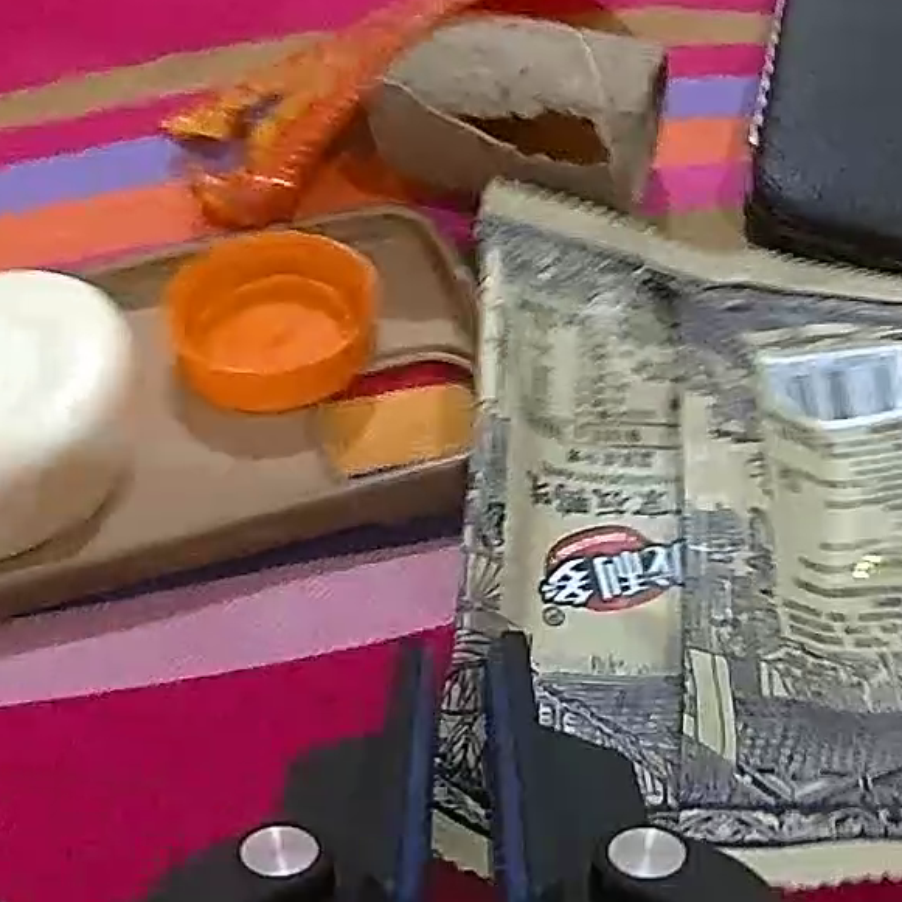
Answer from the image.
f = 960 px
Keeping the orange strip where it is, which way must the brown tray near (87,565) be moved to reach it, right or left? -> right
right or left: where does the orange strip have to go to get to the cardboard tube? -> right
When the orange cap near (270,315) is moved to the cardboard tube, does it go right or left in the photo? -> right
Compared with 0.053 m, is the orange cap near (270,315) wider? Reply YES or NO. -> NO
